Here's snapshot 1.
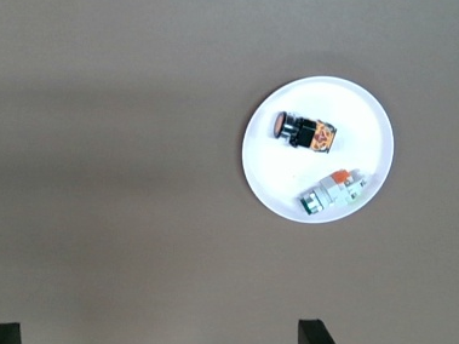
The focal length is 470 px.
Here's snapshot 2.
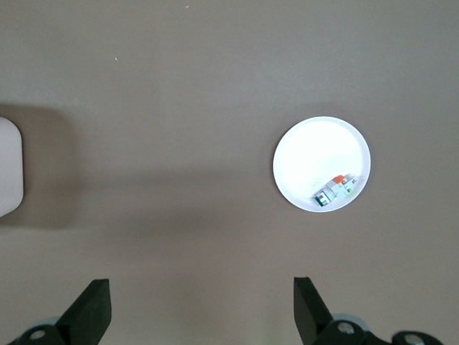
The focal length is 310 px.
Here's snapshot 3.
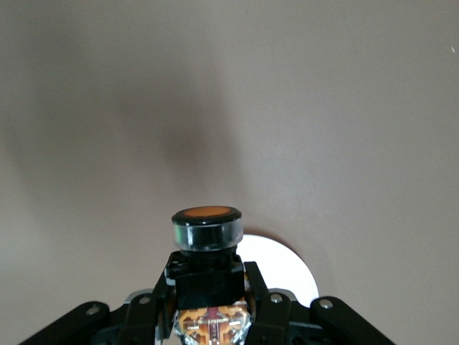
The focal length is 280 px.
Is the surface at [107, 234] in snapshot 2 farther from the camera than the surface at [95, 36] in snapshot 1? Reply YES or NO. YES
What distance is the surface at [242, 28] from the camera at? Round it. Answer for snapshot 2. about 58 cm
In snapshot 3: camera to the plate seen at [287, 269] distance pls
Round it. about 35 cm
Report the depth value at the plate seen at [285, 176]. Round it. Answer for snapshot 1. about 60 cm
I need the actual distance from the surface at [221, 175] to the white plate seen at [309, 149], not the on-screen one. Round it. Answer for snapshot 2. about 18 cm
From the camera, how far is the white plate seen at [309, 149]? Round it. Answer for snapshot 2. about 60 cm
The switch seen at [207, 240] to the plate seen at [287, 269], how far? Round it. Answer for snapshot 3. about 26 cm
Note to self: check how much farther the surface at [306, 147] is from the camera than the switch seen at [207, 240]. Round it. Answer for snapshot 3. about 21 cm
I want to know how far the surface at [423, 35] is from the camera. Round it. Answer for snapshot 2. about 57 cm
